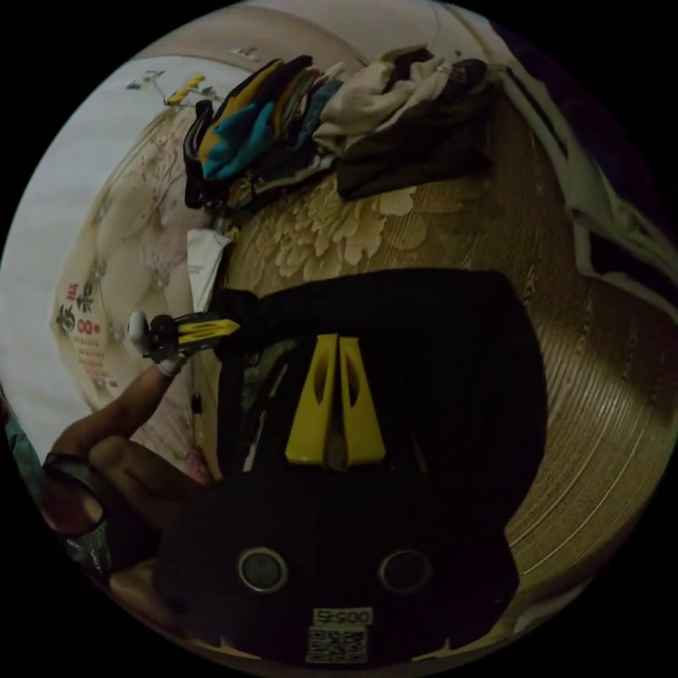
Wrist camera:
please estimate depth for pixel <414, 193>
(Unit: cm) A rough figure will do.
Somewhere near 25 cm.

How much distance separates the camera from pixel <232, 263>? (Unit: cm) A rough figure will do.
Looks like 85 cm.

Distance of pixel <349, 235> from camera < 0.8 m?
yes

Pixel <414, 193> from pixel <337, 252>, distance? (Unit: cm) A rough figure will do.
Estimated: 18 cm.

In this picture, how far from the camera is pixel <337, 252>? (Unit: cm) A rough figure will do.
Close to 36 cm.

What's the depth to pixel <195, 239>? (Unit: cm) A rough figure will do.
Somewhere near 89 cm.

